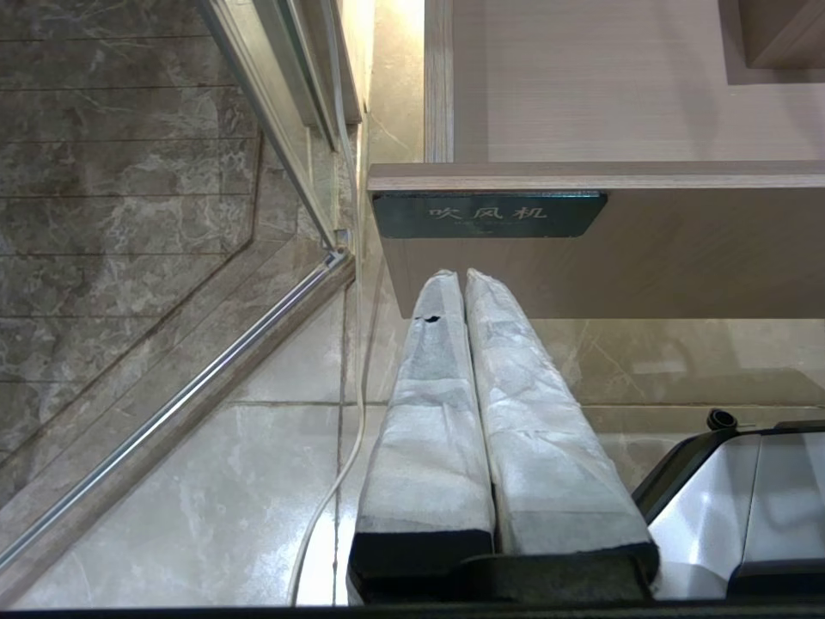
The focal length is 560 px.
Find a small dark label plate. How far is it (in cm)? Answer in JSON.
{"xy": [487, 214], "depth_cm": 25.5}
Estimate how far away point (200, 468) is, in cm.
61.4
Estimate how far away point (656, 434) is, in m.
0.61
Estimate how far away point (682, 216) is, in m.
0.26
